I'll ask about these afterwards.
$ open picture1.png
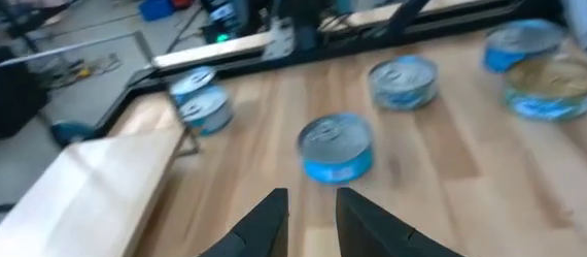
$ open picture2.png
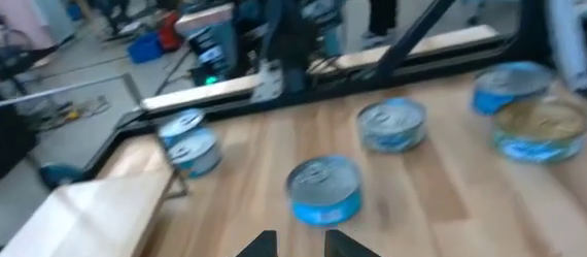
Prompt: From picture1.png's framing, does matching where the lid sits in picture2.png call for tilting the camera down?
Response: no

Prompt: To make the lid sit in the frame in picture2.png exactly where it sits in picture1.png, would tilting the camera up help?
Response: no

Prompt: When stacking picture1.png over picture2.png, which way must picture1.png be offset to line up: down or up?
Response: down

